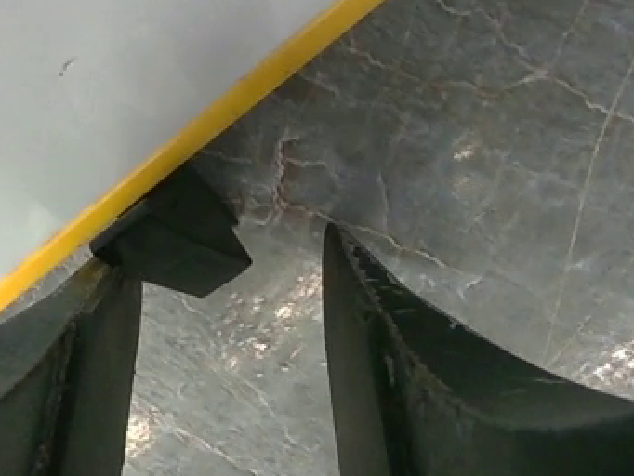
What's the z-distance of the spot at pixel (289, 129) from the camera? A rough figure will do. about 14cm
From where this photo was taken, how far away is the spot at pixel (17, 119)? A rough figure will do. about 15cm
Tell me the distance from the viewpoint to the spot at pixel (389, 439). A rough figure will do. about 9cm
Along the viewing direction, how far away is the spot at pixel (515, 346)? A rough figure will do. about 16cm
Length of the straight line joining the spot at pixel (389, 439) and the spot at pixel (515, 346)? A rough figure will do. about 8cm
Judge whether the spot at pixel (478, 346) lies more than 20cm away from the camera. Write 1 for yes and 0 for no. 0
